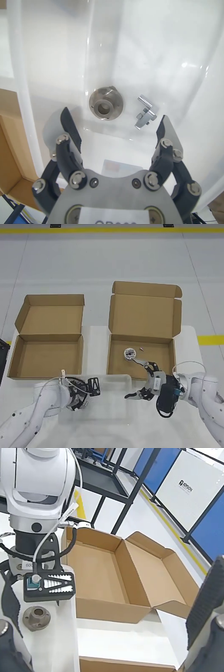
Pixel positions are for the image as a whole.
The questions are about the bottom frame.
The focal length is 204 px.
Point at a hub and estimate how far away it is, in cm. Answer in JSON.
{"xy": [35, 618], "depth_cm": 38.9}
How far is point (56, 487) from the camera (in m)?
0.30
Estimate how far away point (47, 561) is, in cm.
31.1
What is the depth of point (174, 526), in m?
2.78
